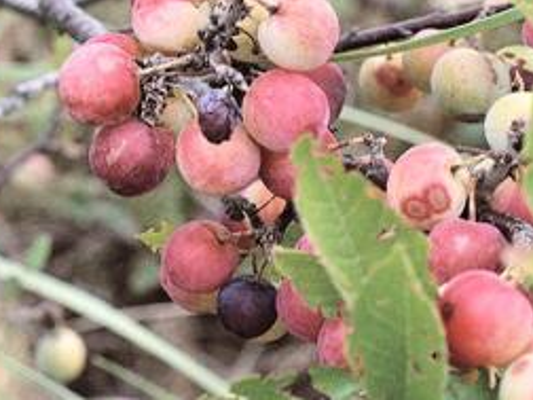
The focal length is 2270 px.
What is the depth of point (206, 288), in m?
0.533
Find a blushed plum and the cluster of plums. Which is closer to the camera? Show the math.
Blushed plum: pixel (485, 320), depth: about 43.7 cm
Cluster of plums: pixel (191, 104), depth: about 52.2 cm
Comparison: 43.7 < 52.2
Closer: blushed plum
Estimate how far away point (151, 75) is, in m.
0.511
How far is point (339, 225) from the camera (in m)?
0.437
